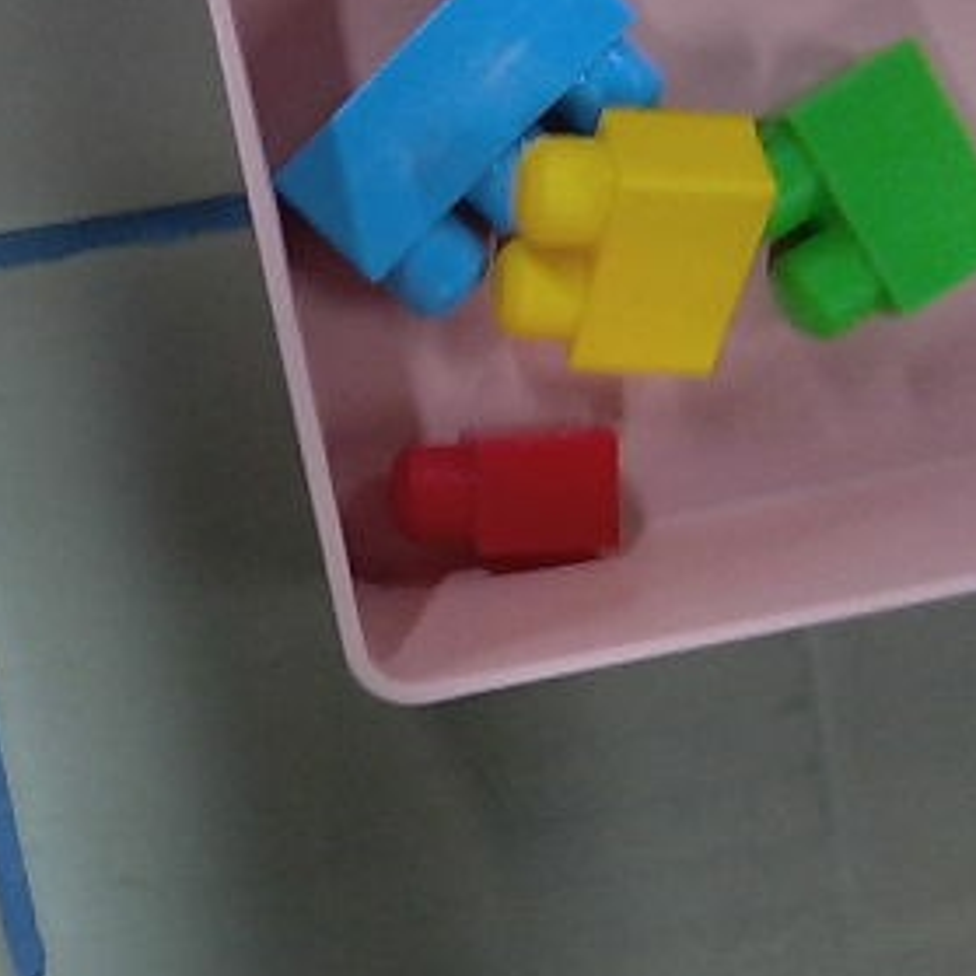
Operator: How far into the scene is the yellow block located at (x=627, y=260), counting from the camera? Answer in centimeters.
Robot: 40.8cm
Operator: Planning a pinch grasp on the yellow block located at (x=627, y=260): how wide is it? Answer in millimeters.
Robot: 61mm
